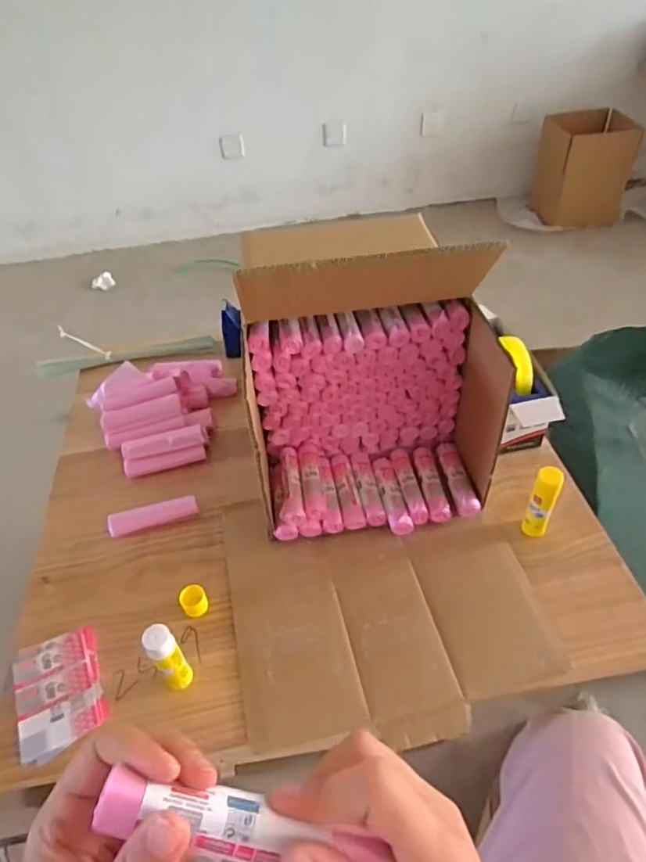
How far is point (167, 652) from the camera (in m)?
0.59
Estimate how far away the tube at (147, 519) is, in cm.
78.4
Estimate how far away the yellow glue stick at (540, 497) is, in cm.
70.3
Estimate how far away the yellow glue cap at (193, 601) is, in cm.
68.4
